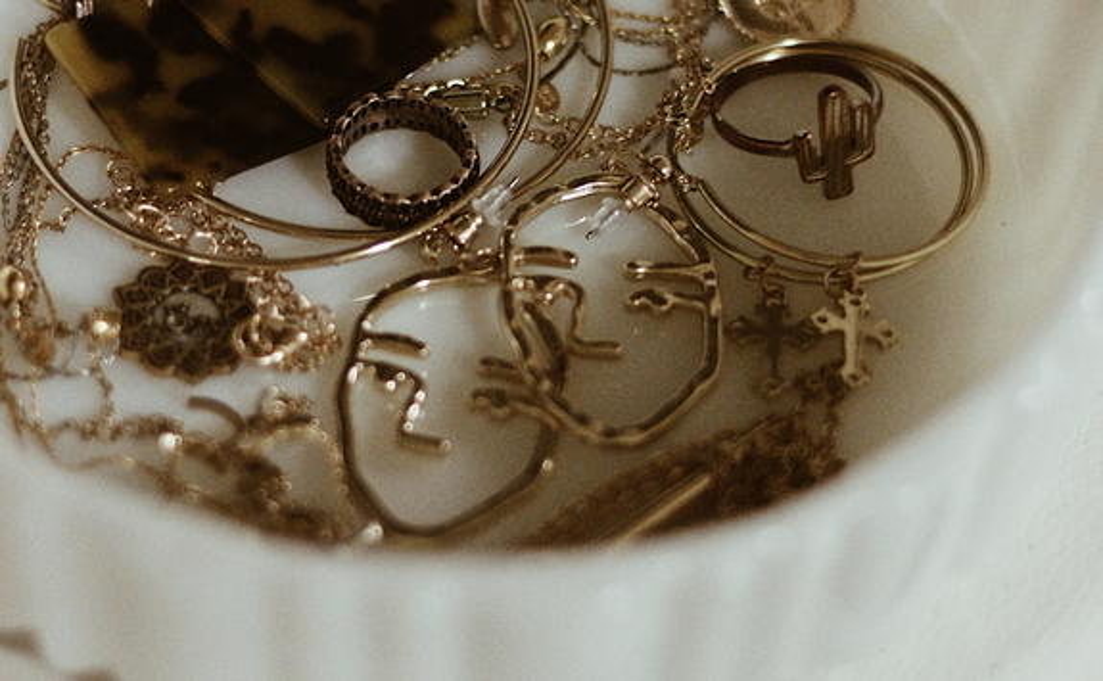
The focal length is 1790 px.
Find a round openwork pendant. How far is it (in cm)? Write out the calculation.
Pixel: (586, 313)
Edges: (563, 185), (655, 436)
Apparent size = sqrt((655 - 563)^2 + (436 - 185)^2) = 267 px
True size: about 3.5 cm
Distance from the camera = focal length * true size / apparent size = 1790 * 3.5 / 267 = 23.5 cm
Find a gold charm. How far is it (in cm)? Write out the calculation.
Pixel: (183, 319)
Edges: (123, 317), (252, 315)
Apparent size = sqrt((252 - 123)^2 + (317 - 315)^2) = 129 px
True size: about 1.7 cm
Distance from the camera = focal length * true size / apparent size = 1790 * 1.7 / 129 = 23.6 cm
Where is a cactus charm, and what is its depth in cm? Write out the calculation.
Pixel: (837, 142)
Edges: (823, 194), (848, 96)
Apparent size = sqrt((848 - 823)^2 + (194 - 96)^2) = 101 px
True size: about 1.4 cm
Distance from the camera = focal length * true size / apparent size = 1790 * 1.4 / 101 = 24.8 cm
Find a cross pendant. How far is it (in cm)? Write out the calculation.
Pixel: (772, 332)
Edges: (766, 290), (777, 390)
Apparent size = sqrt((777 - 766)^2 + (390 - 290)^2) = 101 px
True size: about 1.3 cm
Distance from the camera = focal length * true size / apparent size = 1790 * 1.3 / 101 = 23.0 cm
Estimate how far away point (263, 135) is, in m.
0.243
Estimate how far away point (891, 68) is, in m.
0.253
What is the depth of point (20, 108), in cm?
24.2
